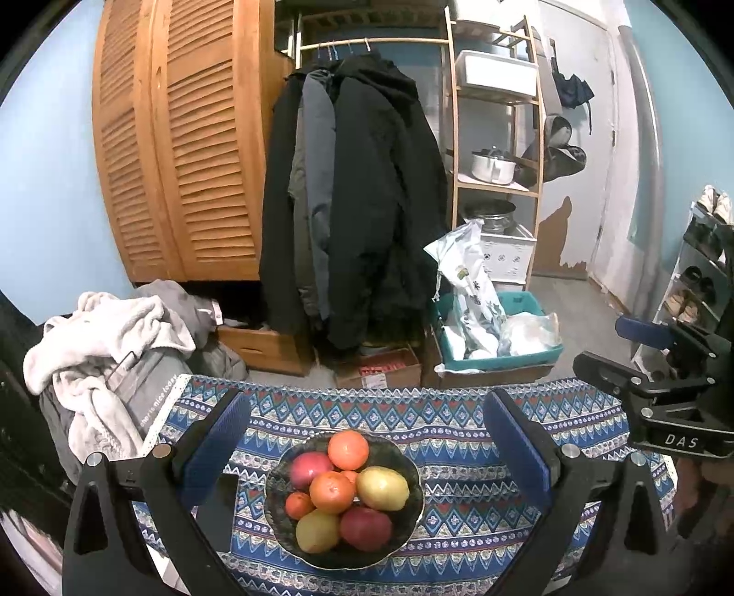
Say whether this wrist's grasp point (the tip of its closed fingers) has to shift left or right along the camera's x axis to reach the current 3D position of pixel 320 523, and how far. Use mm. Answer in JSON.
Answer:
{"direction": "left", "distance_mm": 62}

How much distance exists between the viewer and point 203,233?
73.9 cm

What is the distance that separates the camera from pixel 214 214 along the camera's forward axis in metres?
0.702

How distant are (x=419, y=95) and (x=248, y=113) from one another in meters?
0.663

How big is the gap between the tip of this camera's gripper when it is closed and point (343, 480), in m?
0.297

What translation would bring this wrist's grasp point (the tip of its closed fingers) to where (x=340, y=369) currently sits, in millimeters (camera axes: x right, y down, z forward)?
(-88, 176, 841)

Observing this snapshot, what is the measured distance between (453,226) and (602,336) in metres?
1.164

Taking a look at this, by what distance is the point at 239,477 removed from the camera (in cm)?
40.0

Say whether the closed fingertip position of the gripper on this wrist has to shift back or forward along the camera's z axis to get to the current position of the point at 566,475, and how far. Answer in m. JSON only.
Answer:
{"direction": "back", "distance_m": 0.077}

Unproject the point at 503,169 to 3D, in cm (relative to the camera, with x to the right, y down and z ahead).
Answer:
(42.9, -43.6, 72.3)

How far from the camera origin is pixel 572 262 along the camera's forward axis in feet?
5.180

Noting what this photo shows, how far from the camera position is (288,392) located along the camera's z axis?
0.542 meters

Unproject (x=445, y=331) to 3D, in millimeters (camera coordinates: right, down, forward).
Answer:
(224, 61, 762)

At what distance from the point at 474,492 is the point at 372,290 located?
527mm

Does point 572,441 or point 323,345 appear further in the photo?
point 323,345

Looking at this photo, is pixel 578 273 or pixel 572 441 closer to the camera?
pixel 572 441

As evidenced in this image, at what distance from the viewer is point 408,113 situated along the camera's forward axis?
2.314 ft

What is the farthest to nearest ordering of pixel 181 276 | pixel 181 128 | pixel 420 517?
pixel 181 276, pixel 181 128, pixel 420 517

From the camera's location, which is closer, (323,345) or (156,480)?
(156,480)

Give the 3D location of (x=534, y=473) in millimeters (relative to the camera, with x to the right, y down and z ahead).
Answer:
(51, 49, 63)

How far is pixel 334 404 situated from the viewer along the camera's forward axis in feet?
1.723

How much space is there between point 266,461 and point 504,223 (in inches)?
38.82

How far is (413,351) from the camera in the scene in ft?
3.042

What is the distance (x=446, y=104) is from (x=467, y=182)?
1.272 ft

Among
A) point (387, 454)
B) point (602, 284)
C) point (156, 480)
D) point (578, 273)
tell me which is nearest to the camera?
point (156, 480)

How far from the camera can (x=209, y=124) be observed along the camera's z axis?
54.2 cm

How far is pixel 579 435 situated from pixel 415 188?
0.674 meters
